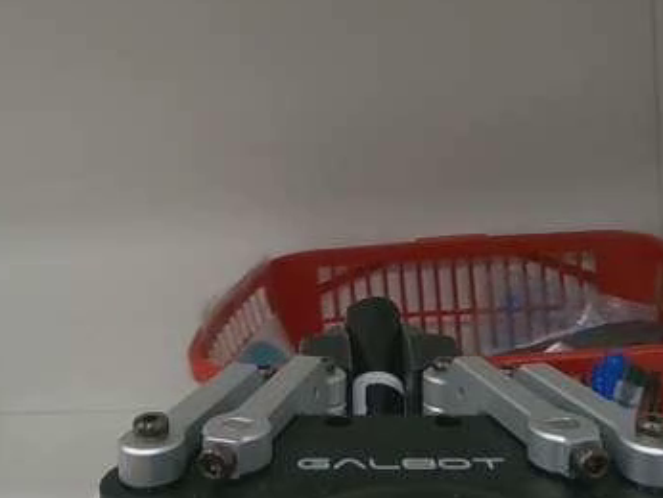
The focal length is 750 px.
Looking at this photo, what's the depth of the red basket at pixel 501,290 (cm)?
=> 47.5
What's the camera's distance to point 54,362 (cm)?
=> 56.7
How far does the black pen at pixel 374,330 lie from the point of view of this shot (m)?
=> 0.222
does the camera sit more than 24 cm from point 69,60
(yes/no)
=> yes
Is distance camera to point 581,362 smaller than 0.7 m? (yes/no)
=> yes
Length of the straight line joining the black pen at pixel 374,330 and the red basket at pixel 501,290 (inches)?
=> 10.6
